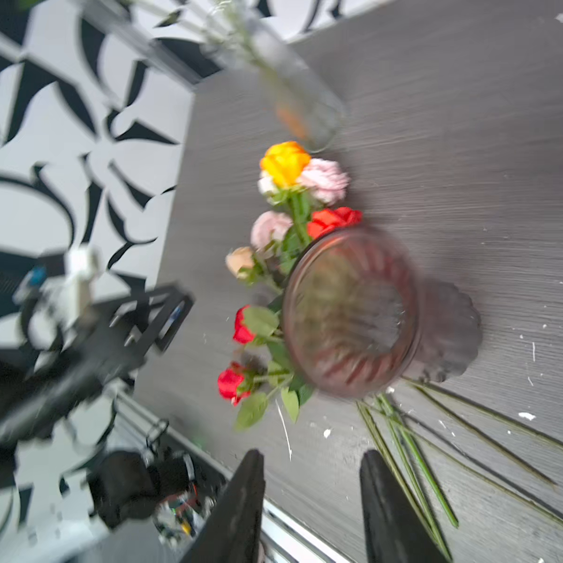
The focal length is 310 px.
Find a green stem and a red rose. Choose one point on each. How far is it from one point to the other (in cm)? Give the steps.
Green stem: pixel (482, 409), depth ≈ 31.8 cm
Red rose: pixel (245, 337), depth ≈ 47.3 cm
Gap in the image plane ≈ 28.0 cm
Depth gap = 47.3 - 31.8 = 15.5 cm
Total distance = √(gap in the image plane² + depth gap²) = √(28.0² + 15.5²) = 32.0 cm
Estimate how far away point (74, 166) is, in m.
0.65
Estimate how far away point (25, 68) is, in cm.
58.0
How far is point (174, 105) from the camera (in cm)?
78.8
